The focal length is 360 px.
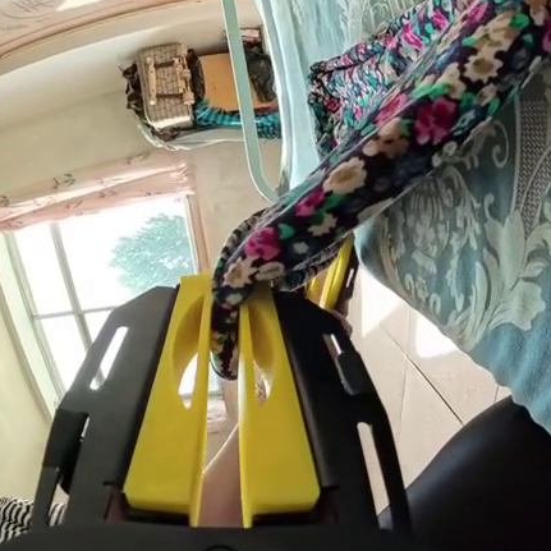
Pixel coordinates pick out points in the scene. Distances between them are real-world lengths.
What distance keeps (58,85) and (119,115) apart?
58.6 cm

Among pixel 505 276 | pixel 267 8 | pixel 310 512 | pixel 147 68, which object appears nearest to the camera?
pixel 310 512

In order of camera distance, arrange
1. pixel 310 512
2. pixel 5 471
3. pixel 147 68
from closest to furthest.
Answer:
1. pixel 310 512
2. pixel 147 68
3. pixel 5 471

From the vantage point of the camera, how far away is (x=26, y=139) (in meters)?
2.40

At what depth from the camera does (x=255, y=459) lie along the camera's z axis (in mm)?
66

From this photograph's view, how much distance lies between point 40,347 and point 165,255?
1860 millimetres

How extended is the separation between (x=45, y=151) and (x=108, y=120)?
611mm

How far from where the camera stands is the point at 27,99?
1969 millimetres

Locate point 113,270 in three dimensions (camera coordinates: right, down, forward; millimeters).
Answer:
(-1504, -60, 3108)

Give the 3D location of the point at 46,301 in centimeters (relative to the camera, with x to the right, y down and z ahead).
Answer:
(-232.7, 24.3, 317.3)

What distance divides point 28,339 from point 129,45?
3.07 metres

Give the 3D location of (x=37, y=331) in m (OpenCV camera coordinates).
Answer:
(-2.527, 0.587, 3.253)

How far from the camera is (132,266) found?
122.60 inches

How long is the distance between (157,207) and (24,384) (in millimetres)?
2406

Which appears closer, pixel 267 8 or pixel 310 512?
pixel 310 512

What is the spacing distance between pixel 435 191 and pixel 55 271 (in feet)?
11.85

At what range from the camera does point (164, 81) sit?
5.893ft

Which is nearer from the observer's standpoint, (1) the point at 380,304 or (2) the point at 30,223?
(1) the point at 380,304

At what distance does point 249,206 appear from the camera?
282.7 centimetres

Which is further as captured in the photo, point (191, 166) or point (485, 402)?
point (191, 166)

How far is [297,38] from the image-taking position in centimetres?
51.7

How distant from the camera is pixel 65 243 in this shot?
116.66 inches

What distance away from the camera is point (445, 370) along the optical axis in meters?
1.23
